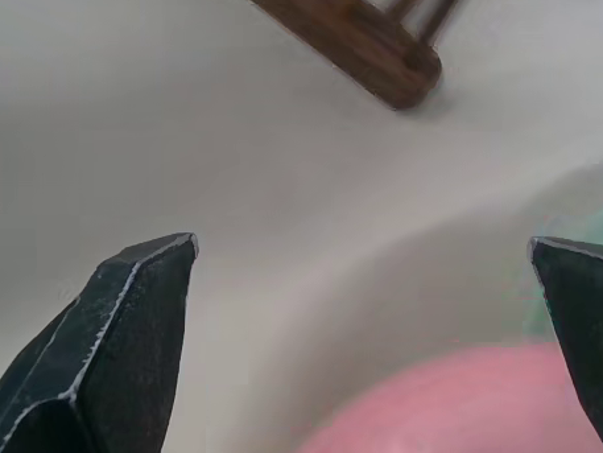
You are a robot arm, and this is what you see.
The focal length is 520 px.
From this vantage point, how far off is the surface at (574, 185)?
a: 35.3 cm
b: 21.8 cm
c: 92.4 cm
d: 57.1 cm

b

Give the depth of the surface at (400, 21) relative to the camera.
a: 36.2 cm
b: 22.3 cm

b

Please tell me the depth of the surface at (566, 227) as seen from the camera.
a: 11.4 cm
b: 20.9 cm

b

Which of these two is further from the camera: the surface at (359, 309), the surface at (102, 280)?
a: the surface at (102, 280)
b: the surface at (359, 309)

b

